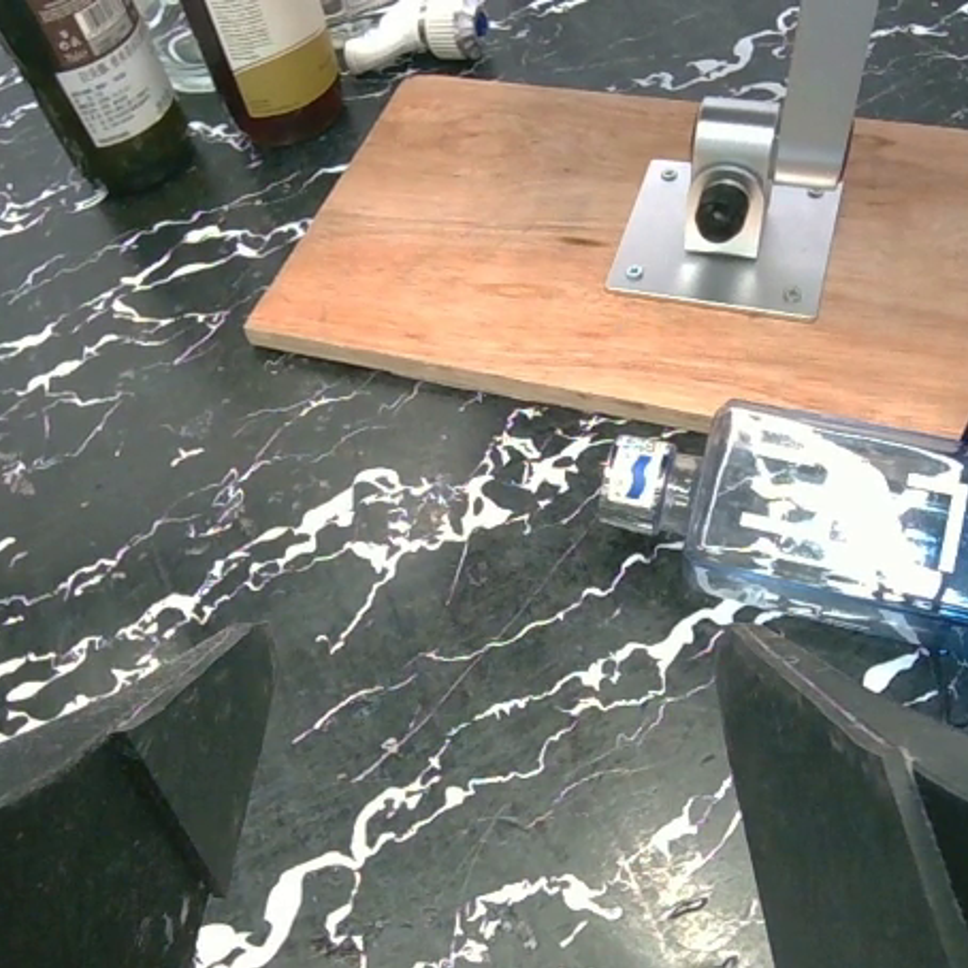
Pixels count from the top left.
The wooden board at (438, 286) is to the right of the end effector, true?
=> No
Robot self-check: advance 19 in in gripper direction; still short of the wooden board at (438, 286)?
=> No
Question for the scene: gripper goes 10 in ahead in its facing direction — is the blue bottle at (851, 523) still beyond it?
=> No
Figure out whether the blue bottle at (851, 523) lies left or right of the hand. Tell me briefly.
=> For alignment with the blue bottle at (851, 523), the direction of travel is right.
